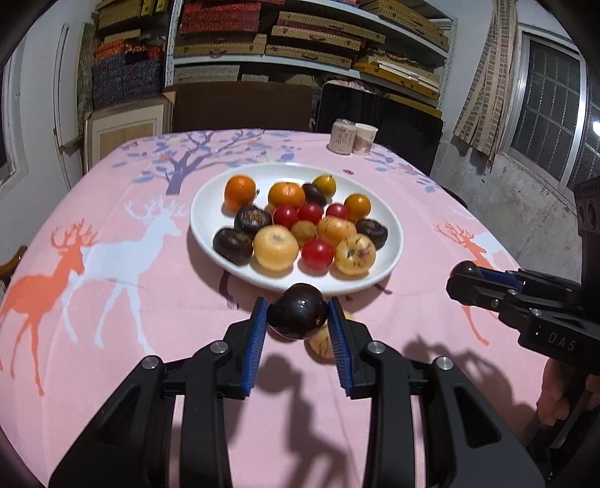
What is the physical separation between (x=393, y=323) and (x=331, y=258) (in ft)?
0.30

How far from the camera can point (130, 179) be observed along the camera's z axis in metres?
0.33

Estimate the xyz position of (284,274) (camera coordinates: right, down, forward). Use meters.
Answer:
(-0.012, 0.027, 0.224)

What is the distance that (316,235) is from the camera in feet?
0.82

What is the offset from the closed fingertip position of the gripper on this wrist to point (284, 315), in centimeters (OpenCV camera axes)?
(-0.6, -0.1, -2.0)

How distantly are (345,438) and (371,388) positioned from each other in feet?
0.34

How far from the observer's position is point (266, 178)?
13.86 inches

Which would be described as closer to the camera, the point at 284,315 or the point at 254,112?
the point at 284,315

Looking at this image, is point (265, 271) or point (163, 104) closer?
point (265, 271)

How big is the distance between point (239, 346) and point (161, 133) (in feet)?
4.61

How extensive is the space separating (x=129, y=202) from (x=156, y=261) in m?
0.14

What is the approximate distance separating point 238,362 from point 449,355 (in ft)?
0.71

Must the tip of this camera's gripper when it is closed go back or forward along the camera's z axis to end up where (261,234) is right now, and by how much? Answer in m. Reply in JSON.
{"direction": "forward", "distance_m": 0.083}

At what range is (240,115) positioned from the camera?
3.832ft

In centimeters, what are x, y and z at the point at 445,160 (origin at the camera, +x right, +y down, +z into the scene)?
(118.2, -68.6, 146.4)

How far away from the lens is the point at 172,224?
0.862 feet

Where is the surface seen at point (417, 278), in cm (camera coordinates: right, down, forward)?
(15.1, 3.9, 25.9)

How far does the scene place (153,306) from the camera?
6.85 inches

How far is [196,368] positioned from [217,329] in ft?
0.39

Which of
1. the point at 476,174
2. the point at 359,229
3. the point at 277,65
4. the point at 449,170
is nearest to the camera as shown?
the point at 359,229

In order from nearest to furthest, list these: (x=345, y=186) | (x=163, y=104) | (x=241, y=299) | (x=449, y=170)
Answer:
1. (x=241, y=299)
2. (x=345, y=186)
3. (x=163, y=104)
4. (x=449, y=170)

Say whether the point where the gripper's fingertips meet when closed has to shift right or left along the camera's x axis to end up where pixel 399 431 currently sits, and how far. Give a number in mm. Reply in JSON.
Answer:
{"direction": "right", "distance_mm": 26}

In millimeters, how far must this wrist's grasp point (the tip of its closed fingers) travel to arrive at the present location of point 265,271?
96

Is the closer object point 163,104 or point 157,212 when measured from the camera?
point 157,212

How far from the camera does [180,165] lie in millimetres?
392

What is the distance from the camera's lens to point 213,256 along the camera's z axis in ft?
0.62

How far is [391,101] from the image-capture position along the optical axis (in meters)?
1.18
